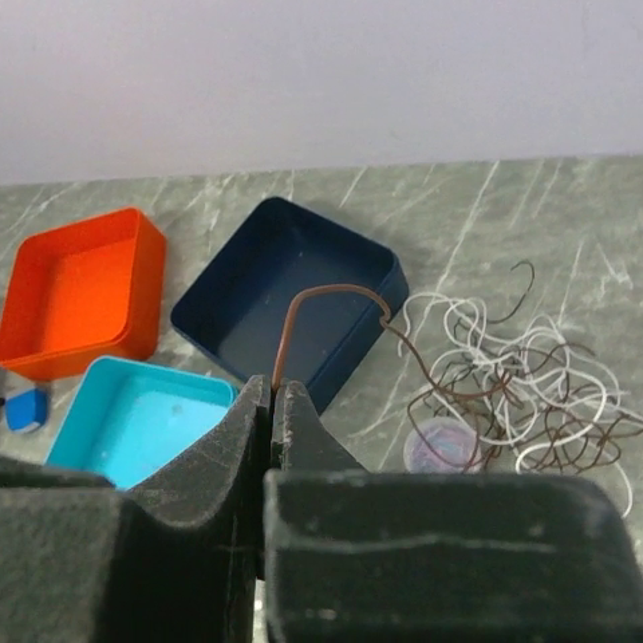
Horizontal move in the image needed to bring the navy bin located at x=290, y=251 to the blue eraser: left.
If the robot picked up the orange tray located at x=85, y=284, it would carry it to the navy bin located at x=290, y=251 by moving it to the right in the frame.
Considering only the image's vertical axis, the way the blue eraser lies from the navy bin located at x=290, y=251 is down.
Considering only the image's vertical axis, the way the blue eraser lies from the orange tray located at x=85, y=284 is down.
